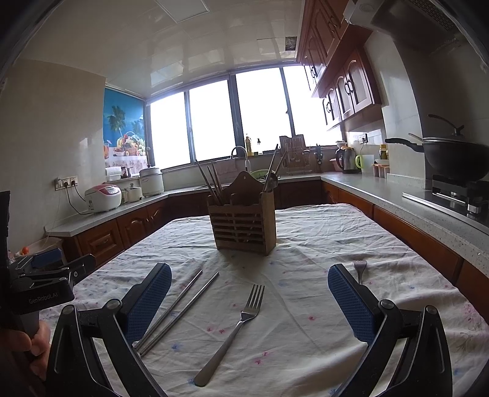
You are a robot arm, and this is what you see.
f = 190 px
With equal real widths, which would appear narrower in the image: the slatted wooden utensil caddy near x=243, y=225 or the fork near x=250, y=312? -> The slatted wooden utensil caddy
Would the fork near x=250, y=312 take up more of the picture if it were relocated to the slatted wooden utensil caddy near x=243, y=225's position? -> No
